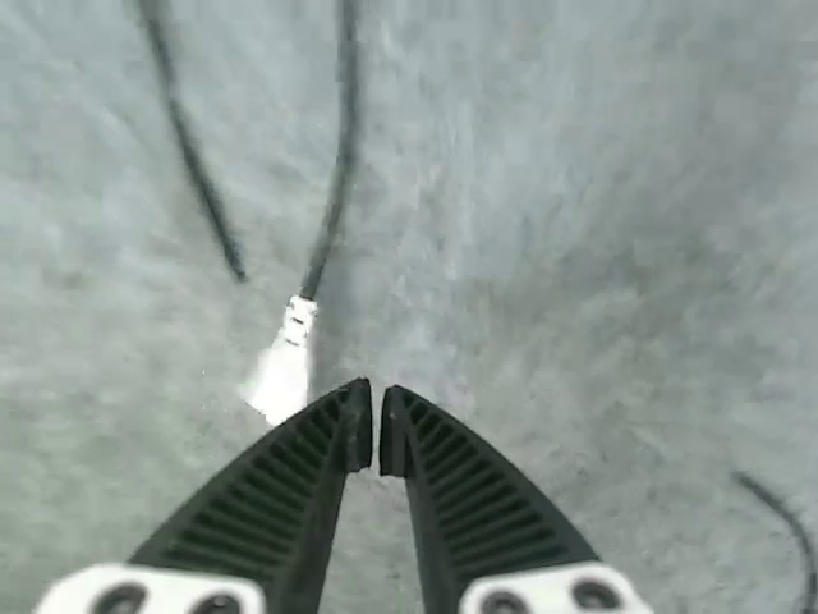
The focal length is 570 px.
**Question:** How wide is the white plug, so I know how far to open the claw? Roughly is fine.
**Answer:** 0.02 m

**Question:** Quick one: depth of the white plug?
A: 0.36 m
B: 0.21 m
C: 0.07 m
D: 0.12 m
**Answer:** B: 0.21 m

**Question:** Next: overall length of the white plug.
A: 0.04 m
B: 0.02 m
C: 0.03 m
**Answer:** A: 0.04 m

